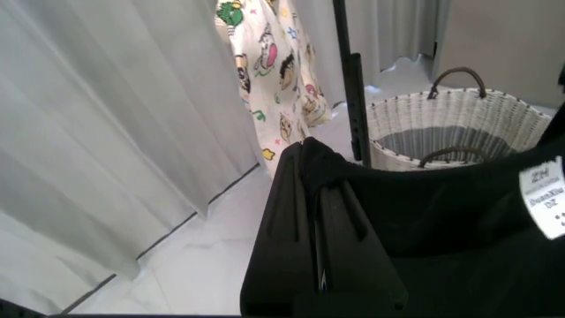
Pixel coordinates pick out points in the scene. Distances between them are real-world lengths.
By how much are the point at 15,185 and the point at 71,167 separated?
0.487 feet

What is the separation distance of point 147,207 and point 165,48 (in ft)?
2.119

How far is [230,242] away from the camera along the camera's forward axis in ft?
3.919

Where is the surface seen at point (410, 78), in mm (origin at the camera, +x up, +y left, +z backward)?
(481, -755, -1656)

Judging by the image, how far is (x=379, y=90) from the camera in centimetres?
164.9

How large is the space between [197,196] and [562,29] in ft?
5.285

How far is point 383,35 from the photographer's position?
1567 millimetres

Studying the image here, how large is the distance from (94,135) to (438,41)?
5.311ft

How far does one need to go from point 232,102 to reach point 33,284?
1.026 meters

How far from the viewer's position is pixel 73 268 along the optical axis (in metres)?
1.107

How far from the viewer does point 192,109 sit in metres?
1.150

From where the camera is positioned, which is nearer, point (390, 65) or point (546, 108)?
point (546, 108)

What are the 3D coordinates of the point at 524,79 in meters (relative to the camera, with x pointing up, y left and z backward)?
(0.360, -1.088, -1.257)

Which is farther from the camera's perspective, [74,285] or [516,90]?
[516,90]

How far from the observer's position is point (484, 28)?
4.167ft

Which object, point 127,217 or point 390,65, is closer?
point 127,217

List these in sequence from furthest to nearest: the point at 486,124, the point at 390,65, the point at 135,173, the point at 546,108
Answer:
the point at 390,65 > the point at 546,108 > the point at 135,173 > the point at 486,124

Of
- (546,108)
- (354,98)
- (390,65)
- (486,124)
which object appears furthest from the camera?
(390,65)

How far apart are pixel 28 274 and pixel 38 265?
45 millimetres

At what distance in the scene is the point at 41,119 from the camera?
2.761 ft

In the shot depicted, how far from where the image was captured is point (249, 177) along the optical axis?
4.670 ft

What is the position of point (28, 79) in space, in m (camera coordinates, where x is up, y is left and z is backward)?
(0.224, 0.696, -0.781)

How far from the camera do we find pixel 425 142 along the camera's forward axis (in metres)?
0.998
